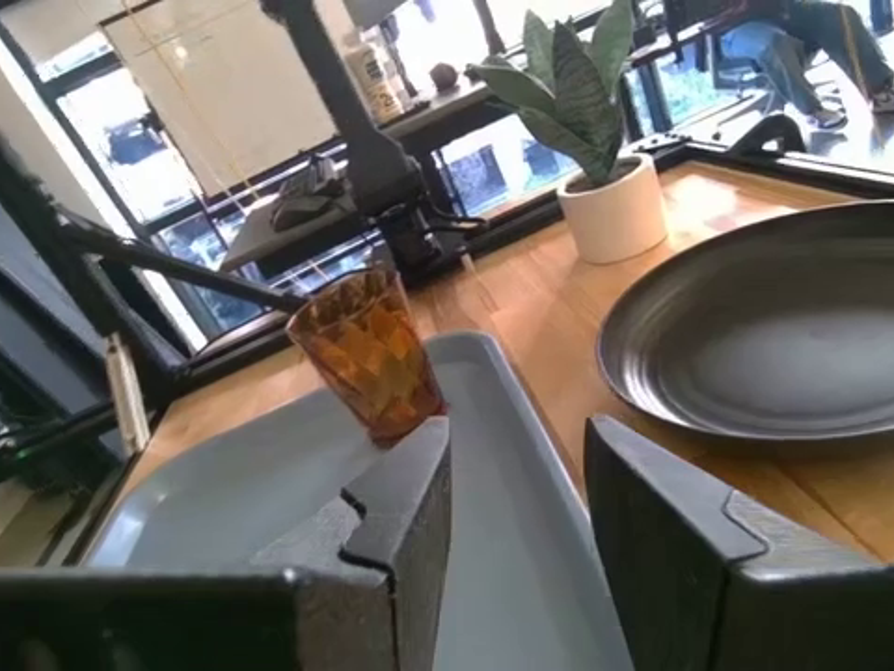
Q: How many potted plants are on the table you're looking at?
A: There is one potted plant on the table.
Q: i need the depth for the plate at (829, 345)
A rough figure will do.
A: Roughly 37 cm.
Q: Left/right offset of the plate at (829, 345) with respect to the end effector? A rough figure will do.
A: 21 cm to the right, approximately.
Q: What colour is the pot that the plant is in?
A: The plant's pot is white.
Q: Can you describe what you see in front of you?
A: I see a wooden table with a grey tray holding an amber tumbler, and a dark round plate to the right. A leafy plant in a pot stands near the back of the table. Behind it are large windows, a shelf with some items on it and the legs of someone in the background.
